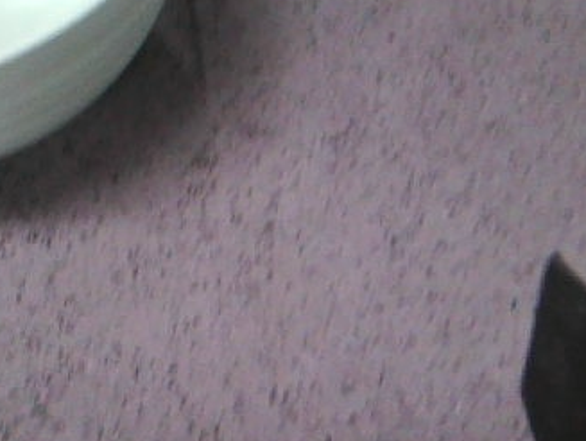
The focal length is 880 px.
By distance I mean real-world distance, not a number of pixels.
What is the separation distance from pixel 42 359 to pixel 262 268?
0.075 m

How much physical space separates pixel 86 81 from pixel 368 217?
4.18 inches

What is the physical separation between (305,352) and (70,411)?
7.3cm

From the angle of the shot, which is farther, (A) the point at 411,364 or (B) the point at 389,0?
(B) the point at 389,0

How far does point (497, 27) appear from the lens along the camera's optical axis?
0.344 m

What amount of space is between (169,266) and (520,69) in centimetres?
15.1

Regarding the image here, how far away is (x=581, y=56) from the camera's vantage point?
33.9 cm

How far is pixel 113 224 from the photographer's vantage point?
0.972ft

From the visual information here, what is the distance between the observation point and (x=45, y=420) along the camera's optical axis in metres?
0.265

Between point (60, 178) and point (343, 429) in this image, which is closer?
point (343, 429)

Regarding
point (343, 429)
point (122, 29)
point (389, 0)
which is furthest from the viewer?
point (389, 0)

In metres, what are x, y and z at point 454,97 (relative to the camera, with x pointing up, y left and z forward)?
(0.045, -0.059, 0.327)

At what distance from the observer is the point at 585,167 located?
0.315m

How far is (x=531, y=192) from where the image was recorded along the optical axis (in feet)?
1.013

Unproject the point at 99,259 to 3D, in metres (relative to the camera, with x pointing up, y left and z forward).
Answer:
(-0.013, 0.064, 0.290)

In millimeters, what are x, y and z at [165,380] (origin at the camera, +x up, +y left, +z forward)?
(-48, 39, 273)

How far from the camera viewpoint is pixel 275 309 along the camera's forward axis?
285 millimetres

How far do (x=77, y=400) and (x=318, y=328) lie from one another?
0.250 feet

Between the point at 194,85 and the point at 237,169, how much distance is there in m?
0.040

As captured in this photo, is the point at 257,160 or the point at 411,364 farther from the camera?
the point at 257,160

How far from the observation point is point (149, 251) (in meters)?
0.292

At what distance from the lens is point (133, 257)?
29.1 centimetres

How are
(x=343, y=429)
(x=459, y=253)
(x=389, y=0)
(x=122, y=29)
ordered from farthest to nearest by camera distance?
(x=389, y=0) > (x=459, y=253) > (x=343, y=429) > (x=122, y=29)
